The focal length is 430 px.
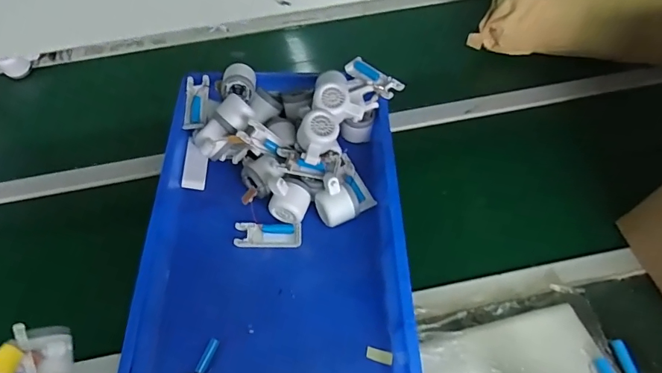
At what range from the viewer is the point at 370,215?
694 mm

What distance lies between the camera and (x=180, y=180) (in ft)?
2.286

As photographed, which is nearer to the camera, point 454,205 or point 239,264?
point 239,264

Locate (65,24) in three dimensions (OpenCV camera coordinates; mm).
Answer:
(-121, -73, 185)

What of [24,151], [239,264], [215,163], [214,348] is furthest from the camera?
[24,151]

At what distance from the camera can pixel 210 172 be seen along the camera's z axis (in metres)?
0.721

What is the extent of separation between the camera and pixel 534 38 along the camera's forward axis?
0.888m

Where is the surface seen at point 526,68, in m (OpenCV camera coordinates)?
(0.397, -0.242, 0.972)

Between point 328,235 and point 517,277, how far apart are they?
28.5 cm

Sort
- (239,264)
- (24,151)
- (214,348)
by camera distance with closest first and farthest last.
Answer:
(214,348) < (239,264) < (24,151)

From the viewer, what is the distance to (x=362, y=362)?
22.57 inches

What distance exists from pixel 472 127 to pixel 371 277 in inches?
13.73

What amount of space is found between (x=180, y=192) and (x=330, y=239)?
0.261m

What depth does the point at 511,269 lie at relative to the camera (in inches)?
27.08

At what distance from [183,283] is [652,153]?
0.689 metres

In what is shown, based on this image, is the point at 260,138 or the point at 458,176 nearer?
the point at 260,138

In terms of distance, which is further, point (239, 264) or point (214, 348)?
point (239, 264)

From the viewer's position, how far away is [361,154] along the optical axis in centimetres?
76.7

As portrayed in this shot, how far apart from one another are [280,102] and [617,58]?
0.647 meters

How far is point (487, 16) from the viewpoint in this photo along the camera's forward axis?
0.905 metres

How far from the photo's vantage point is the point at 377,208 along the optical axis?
0.700 metres

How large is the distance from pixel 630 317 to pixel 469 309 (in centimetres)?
21.5

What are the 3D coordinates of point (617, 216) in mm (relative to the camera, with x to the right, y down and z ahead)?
(436, 49, 732)
